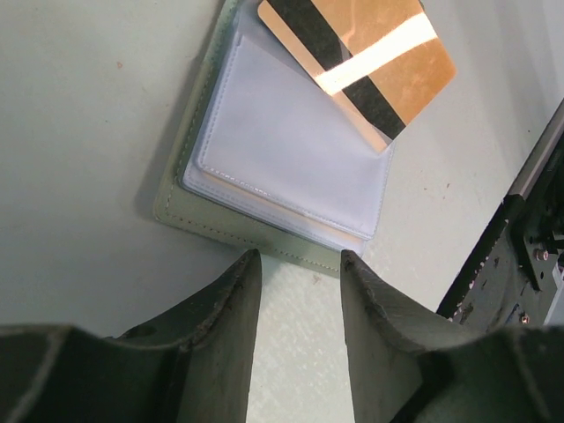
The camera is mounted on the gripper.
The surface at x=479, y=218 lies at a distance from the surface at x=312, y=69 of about 179 millimeters.
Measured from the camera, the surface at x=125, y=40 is 124 millimeters away.
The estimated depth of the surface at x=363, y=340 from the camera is 89 millimeters.
